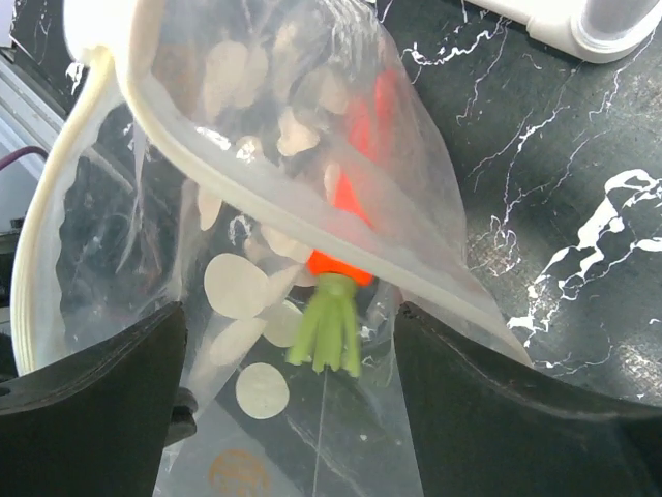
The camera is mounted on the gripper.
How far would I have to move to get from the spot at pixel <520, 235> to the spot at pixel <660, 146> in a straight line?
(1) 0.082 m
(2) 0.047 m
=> 1
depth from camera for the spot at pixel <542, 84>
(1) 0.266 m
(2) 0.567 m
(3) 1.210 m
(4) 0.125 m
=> 1
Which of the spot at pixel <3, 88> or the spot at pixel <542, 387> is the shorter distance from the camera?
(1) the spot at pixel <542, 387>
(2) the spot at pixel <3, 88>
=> 1
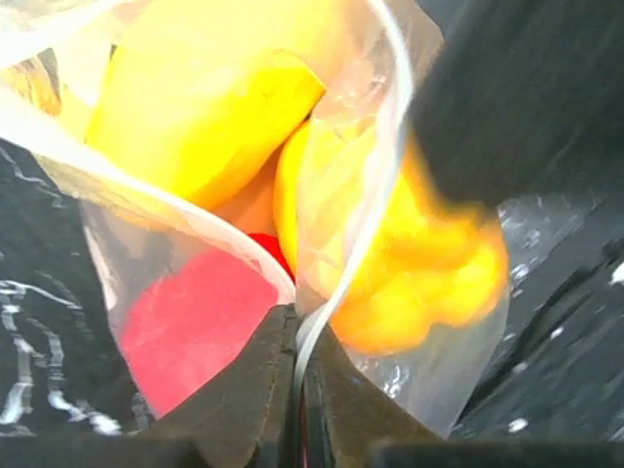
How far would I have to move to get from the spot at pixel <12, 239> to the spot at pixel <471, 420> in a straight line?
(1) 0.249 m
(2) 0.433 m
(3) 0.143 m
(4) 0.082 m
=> 1
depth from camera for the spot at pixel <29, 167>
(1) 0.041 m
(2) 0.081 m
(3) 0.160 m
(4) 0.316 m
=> 4
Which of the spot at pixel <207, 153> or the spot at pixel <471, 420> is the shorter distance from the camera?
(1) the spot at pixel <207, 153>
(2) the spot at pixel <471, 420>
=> 1
